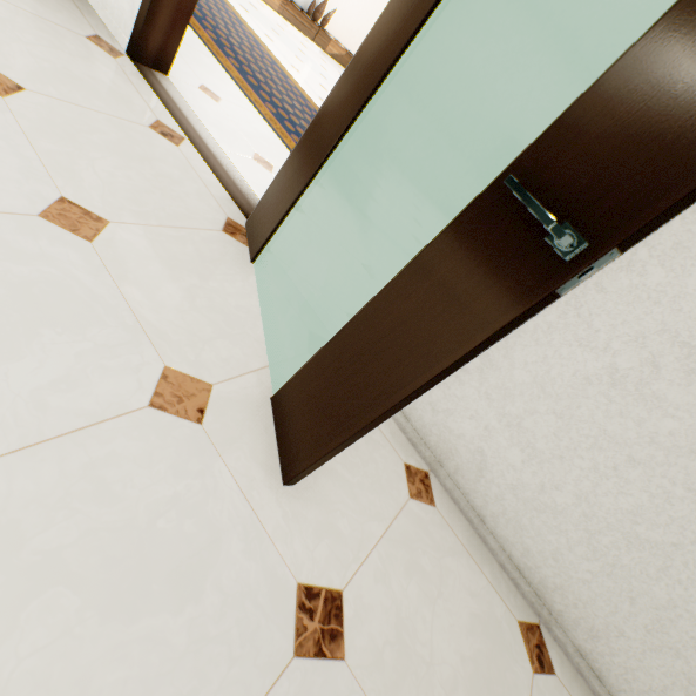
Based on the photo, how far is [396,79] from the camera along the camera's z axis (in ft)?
4.97

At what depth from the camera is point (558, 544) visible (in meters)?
1.55

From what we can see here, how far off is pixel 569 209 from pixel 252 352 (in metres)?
1.13

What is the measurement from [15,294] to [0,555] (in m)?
0.67

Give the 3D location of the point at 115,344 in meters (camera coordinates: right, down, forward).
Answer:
(-0.69, -0.01, 1.12)

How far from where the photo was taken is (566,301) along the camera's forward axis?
1.36 m

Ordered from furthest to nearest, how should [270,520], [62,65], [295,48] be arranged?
[295,48], [62,65], [270,520]

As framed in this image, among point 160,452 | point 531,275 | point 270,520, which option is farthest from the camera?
point 270,520

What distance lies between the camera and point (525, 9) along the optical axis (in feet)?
4.12

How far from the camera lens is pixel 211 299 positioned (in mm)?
1497

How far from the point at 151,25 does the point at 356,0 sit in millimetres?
10448

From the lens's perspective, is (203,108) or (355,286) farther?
(203,108)

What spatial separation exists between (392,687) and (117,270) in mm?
1529

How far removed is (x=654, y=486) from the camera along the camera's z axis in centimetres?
134

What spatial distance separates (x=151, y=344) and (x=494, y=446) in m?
1.38

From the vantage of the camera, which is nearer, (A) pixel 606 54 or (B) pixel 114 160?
(A) pixel 606 54

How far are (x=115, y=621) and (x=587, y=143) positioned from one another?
1330 millimetres

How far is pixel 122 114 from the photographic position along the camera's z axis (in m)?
1.87

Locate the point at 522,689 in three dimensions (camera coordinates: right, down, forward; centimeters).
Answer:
(62, 120, 135)

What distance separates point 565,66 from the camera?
4.04ft

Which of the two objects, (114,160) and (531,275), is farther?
(114,160)

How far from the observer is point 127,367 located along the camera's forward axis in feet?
3.60

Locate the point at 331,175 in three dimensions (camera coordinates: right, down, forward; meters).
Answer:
(-0.08, -0.81, 1.75)
